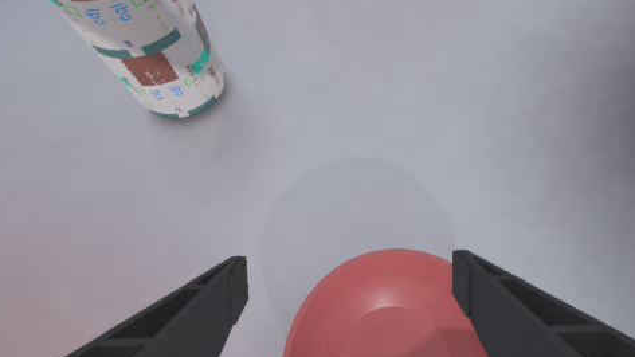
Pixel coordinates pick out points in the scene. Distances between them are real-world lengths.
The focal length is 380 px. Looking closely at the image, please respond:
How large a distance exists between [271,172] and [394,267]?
10.7 centimetres

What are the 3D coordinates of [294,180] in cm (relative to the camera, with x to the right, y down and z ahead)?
(-1.5, 0.1, 26.6)

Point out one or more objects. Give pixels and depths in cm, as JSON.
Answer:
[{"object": "bowl", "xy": [385, 332], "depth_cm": 22.2}, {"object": "can", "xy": [128, 6], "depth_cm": 19.4}]

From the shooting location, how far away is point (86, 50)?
1.060ft

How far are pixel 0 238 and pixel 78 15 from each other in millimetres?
162

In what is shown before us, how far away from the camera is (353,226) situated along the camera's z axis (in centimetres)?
25.1

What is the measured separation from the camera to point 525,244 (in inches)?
9.33

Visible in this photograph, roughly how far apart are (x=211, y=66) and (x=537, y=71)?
25.0 cm

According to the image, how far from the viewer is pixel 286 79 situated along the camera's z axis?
0.979 ft

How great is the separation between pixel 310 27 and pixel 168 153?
6.02 inches

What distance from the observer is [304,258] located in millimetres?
246

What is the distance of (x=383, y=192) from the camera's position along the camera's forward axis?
0.258 metres

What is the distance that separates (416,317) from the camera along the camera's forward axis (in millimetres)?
224

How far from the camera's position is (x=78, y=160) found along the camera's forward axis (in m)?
0.285

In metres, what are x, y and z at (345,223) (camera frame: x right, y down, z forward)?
(0.019, 0.029, 0.252)
